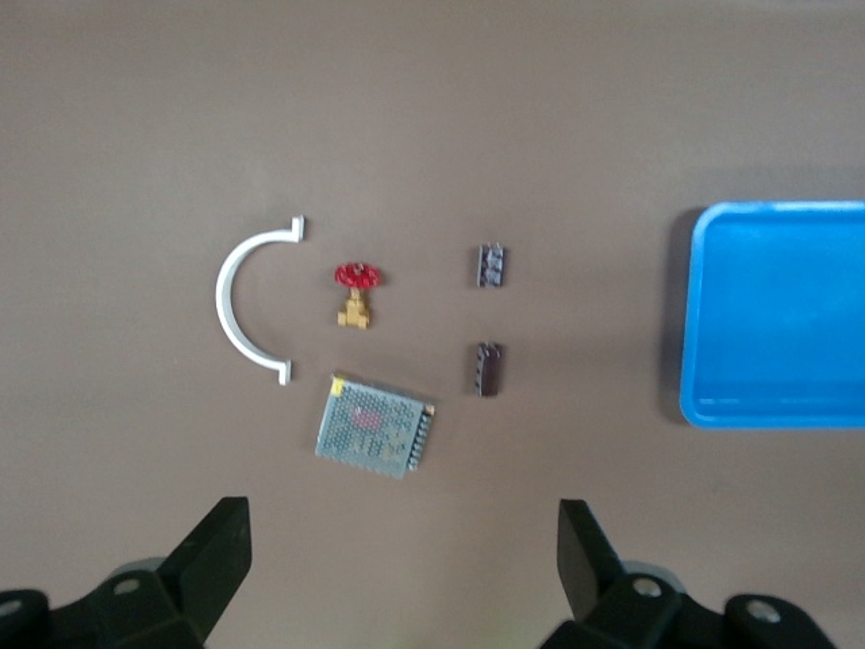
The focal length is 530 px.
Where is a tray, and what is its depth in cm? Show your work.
Position in the image: (773, 357)
Endpoints: (772, 203), (772, 427)
Apparent span = 427 - 203 = 224 px
Physical span ≈ 26.3 cm
Depth = focal length · physical span / apparent span = 530 · 26.3 / 224 = 62.2 cm
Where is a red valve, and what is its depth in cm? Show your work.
Position in the image: (358, 276)
Endpoints: (335, 276), (379, 276)
Apparent span = 379 - 335 = 44 px
Physical span ≈ 4.9 cm
Depth = focal length · physical span / apparent span = 530 · 4.9 / 44 = 59.0 cm
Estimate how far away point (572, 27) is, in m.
0.578
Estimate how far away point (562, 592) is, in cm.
69.9
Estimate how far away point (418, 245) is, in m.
0.622
